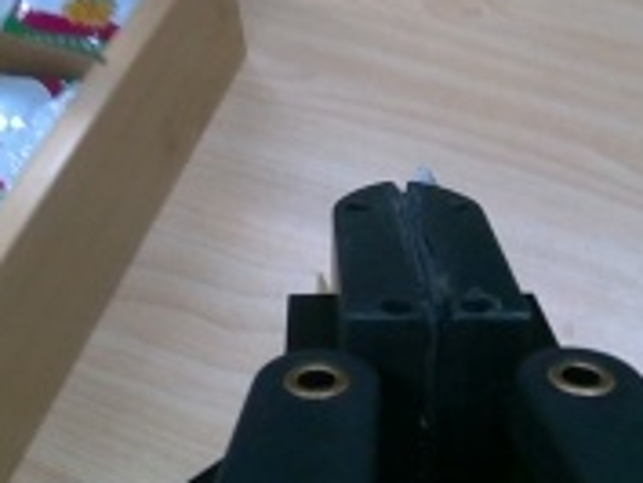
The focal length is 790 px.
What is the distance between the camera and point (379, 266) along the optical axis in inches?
3.60

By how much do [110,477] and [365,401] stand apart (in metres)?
0.223

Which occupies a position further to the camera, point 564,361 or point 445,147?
point 445,147

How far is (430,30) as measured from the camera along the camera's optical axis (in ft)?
1.204

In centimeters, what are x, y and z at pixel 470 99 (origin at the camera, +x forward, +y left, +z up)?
(34.5, -6.6, 6.3)

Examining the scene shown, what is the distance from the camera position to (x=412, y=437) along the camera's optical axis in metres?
0.083

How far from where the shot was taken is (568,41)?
36.0 cm

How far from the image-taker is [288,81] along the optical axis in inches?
13.93

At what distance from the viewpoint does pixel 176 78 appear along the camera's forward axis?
301mm

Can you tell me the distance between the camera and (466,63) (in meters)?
0.356

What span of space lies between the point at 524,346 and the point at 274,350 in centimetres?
21.3

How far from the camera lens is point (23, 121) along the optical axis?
26.1cm

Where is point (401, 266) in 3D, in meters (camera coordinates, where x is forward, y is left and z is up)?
(0.091, -0.009, -0.003)

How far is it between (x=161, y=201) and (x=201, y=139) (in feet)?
0.118

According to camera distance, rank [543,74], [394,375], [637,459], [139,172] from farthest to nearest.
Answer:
1. [543,74]
2. [139,172]
3. [394,375]
4. [637,459]

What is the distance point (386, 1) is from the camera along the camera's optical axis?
14.85 inches

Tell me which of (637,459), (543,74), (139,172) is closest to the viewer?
(637,459)

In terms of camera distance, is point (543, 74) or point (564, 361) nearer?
point (564, 361)

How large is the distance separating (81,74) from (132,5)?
3.2 cm

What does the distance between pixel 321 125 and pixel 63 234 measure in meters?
0.128

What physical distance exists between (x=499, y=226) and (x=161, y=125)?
0.451 ft

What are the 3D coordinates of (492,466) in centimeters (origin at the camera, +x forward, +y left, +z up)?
(8.4, -1.8, -2.3)

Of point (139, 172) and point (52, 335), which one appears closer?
point (52, 335)
